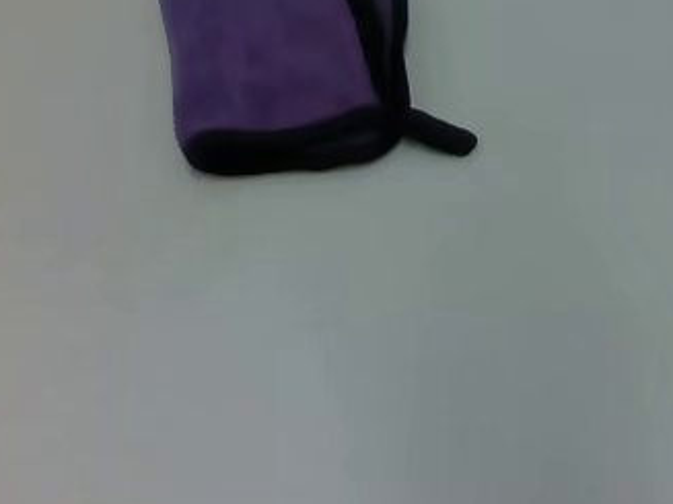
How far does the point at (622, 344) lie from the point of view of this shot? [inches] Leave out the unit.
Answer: 21
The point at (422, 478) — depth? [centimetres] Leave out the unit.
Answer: 50
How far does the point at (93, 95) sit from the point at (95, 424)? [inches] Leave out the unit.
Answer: 7
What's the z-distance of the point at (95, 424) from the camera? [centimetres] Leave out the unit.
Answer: 52
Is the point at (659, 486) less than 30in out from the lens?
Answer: Yep
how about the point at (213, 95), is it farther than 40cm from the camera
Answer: Yep
